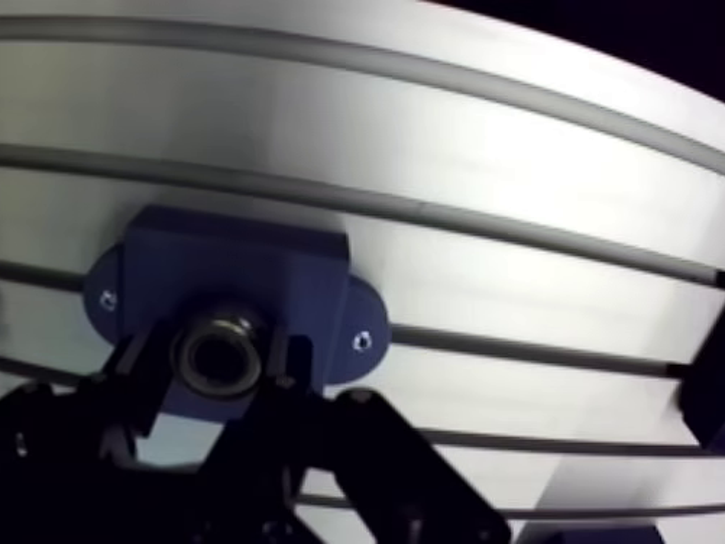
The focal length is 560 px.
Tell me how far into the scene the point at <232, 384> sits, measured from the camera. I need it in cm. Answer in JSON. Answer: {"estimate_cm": 17.4}
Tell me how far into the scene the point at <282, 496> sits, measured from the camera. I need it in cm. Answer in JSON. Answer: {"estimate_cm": 9.3}
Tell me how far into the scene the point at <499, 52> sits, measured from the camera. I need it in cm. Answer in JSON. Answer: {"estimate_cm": 17.6}
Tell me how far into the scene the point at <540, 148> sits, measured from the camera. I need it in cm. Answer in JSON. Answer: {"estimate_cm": 19.1}
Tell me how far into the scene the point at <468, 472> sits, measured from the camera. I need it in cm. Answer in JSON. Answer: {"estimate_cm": 25.4}
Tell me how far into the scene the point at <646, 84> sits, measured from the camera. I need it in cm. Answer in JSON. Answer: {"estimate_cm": 18.2}
